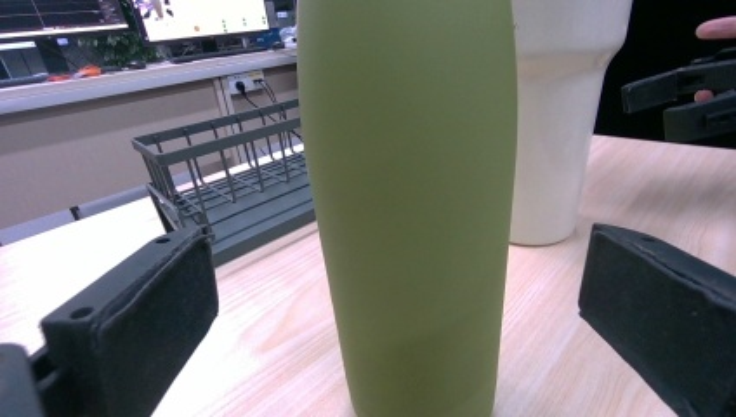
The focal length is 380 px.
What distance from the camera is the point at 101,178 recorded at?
56.43 inches

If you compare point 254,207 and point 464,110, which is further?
point 254,207

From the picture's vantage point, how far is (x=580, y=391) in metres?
0.18

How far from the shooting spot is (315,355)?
0.22m

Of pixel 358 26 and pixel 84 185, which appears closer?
pixel 358 26

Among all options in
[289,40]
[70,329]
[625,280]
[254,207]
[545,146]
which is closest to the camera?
[70,329]

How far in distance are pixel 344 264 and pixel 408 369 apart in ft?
0.15

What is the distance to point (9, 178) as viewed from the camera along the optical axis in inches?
49.28

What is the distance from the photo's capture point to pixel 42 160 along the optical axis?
1.29 metres

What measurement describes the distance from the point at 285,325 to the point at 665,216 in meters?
0.32

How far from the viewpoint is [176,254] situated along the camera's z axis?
0.08 metres

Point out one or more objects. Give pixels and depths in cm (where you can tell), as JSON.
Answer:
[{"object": "basket", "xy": [230, 186]}, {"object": "bottle", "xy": [408, 200], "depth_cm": 10.1}]

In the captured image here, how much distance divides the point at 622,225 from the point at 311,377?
0.28 metres

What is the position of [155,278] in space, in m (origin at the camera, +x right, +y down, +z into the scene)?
(-0.039, 0.013, 0.068)

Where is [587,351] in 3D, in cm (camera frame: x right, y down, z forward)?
(11.9, 7.7, 20.2)

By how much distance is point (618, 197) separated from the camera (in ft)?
1.17

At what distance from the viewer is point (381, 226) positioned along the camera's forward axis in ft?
0.35
